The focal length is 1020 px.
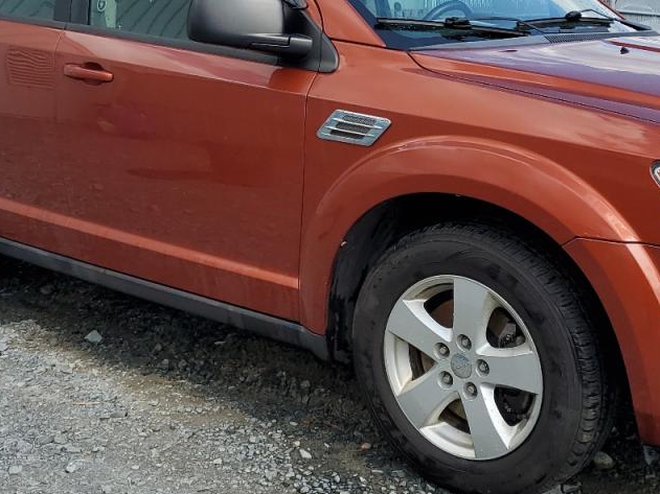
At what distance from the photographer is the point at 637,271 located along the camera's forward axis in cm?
236

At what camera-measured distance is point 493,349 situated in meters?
2.66

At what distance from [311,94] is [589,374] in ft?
3.68

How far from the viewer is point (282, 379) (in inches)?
148

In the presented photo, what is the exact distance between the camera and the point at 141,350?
4.05 metres

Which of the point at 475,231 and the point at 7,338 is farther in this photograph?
the point at 7,338

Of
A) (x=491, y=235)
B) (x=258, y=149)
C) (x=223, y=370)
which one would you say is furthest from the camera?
(x=223, y=370)

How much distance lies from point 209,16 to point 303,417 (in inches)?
53.4

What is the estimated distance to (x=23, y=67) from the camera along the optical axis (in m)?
3.81

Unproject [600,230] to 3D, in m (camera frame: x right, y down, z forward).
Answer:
(0.64, -0.04, 2.39)

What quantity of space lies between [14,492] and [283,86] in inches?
54.5

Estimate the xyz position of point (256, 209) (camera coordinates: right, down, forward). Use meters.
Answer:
(-0.22, -0.12, 3.16)

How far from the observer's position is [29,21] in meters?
3.86

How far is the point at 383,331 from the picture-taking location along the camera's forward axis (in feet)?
9.43

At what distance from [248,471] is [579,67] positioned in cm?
151

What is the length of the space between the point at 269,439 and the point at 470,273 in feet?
3.25

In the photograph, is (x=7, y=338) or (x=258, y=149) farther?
(x=7, y=338)

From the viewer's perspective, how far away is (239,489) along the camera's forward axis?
2933mm

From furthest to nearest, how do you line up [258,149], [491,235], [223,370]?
[223,370] → [258,149] → [491,235]

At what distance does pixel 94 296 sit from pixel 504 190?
2699mm

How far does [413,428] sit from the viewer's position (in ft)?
9.40

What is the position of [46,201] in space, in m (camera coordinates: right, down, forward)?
(-1.06, -0.17, 3.88)
